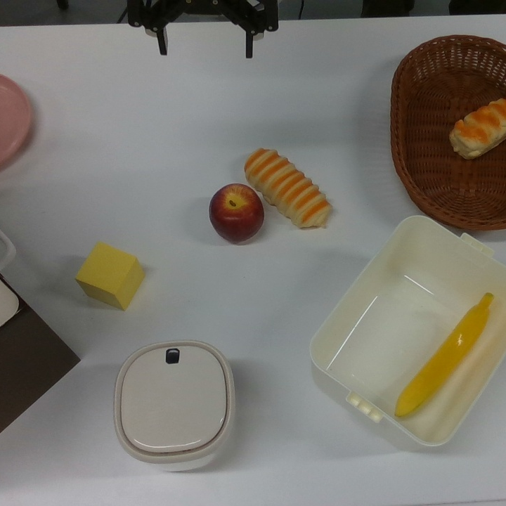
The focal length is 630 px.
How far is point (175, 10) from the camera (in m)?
0.611
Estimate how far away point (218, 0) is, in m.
0.596
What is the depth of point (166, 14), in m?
0.614
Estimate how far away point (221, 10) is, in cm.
61.2
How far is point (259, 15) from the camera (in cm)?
64.3
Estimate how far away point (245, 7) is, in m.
0.633
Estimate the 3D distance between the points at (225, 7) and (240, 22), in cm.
2.5
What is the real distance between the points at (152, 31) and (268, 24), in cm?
12.1
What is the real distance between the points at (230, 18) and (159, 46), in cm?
9.1
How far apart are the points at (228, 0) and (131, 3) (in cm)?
9.5
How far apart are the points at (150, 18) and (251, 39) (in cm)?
10.6
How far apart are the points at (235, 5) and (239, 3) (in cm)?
0.7
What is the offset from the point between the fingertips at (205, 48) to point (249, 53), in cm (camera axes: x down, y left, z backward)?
0.8, -4.8, 0.7
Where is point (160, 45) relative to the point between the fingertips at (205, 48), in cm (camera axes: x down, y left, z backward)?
0.4, 4.5, 2.1
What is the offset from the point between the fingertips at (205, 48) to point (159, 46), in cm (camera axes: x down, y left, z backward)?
0.5, 4.6, 2.1
